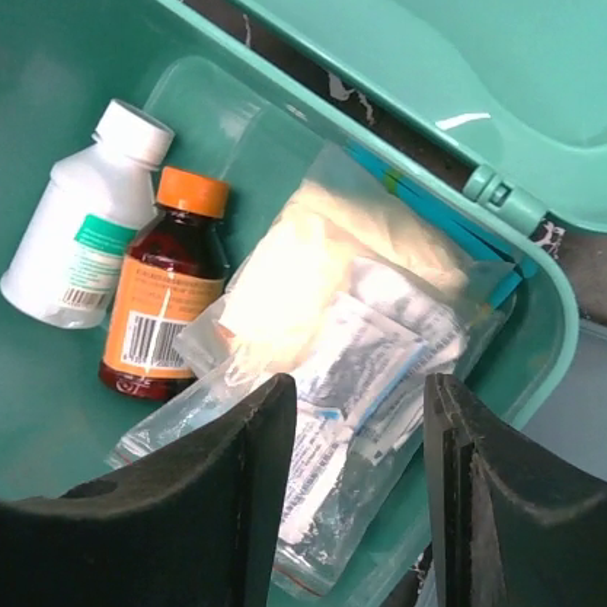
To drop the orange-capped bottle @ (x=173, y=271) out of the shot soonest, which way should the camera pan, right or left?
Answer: right
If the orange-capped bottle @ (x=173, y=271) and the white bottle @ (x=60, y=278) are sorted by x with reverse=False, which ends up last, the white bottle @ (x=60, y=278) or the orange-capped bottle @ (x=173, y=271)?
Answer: the orange-capped bottle
